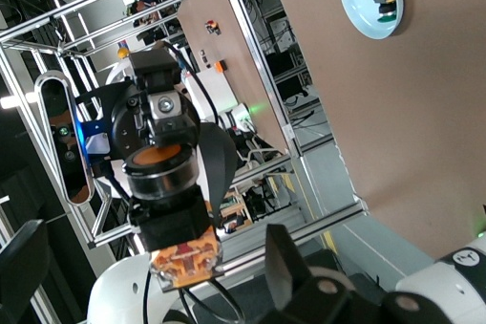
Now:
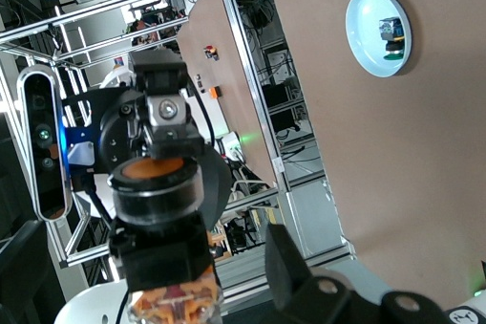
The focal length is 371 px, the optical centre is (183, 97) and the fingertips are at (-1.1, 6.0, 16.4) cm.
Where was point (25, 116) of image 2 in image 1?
[45, 116]
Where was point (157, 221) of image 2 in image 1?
[164, 195]
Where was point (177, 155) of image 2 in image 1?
[175, 142]
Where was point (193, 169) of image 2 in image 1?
[189, 152]
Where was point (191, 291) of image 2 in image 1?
[197, 247]
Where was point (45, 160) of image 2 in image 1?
[67, 153]
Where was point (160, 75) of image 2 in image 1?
[157, 75]
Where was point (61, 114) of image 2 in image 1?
[76, 111]
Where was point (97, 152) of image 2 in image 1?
[112, 141]
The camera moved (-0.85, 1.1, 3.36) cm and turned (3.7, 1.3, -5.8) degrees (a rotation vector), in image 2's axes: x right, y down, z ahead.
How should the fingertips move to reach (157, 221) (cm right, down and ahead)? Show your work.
Same point in image 1: (164, 195)
Lens distortion: small, but the shift is too small to rely on once the turn is undone
Depth by eye ≈ 14.1 cm
Right of the camera = (x - centre x) * depth / focal length = (157 - 183) * 14.1 / 371 = -1.0 cm
Down from the camera = (y - centre y) * depth / focal length = (221 - 97) * 14.1 / 371 = 4.7 cm
Offset = (right, down, depth) - fingertips = (-1.0, 4.7, 14.1) - (-1.1, 6.0, 16.4) = (0.1, -1.3, -2.3) cm
Would the fingertips close on that exact spot? maybe
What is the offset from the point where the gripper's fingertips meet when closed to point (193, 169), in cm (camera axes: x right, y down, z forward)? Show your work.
Same point in image 1: (189, 152)
Lens distortion: small
Corrected for the turn = (189, 152) rotated by (-3.7, -1.3, 5.8) degrees = (174, 177)
Disparity in x = 174 - 193 = -19 px
Pixels from centre = 174 - 183 = -9 px
Depth = (focal length * move right - pixels from centre * move ahead) / disparity = (371 * (-0.85) - (-9) * 3.36) / (-19) = (-315.35 - (-30.24)) / (-19) = -285.11 / (-19) = 15.0 cm
Right of the camera = (x - centre x) * depth / focal length = (193 - 183) * 15.0 / 371 = 0.4 cm
Down from the camera = (y - centre y) * depth / focal length = (169 - 97) * 15.0 / 371 = 2.9 cm
Offset = (right, down, depth) - fingertips = (0.4, 2.9, 15.0) - (-1.1, 6.0, 16.4) = (1.5, -3.1, -1.4) cm
Would the fingertips close on that exact spot? no
